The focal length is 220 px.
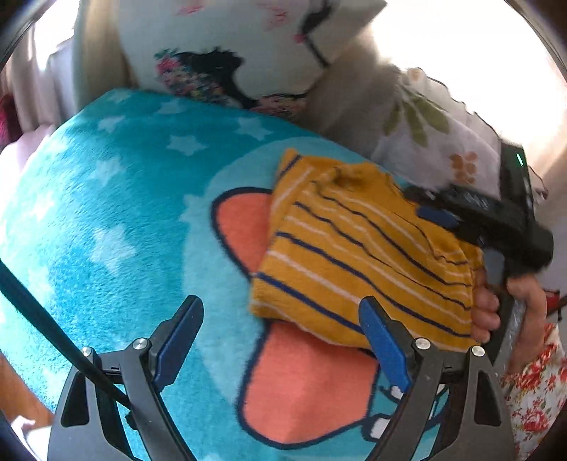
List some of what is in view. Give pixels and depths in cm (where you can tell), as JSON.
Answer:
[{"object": "mustard sweater", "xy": [358, 255], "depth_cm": 19.5}, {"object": "turquoise star blanket", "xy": [117, 220], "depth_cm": 18.3}, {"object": "printed cushion", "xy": [241, 45]}]

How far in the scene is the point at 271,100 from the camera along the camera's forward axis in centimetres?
28.8

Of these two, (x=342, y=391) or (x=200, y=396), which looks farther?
(x=342, y=391)

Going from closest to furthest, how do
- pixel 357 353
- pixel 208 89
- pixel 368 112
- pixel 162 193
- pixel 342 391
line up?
pixel 342 391 → pixel 357 353 → pixel 162 193 → pixel 208 89 → pixel 368 112

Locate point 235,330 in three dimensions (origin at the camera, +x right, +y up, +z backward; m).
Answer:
(-0.039, -0.082, -0.173)

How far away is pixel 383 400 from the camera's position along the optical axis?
0.17 metres

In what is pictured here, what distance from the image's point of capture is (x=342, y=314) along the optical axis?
161 millimetres

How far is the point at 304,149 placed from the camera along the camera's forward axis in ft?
1.03

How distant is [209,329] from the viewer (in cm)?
16.7

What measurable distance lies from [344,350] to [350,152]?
1.023ft

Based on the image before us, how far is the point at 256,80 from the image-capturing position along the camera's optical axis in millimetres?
242

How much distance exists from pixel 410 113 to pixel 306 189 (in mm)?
231

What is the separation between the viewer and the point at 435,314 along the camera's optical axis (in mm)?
188

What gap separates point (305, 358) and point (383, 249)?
0.14 m

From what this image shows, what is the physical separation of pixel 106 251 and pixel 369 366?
29.5 centimetres

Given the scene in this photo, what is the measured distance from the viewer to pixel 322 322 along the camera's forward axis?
0.16 meters

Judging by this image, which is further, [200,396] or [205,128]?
[205,128]

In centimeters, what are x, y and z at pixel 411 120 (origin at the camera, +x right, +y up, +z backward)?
(21.2, 18.6, -26.8)
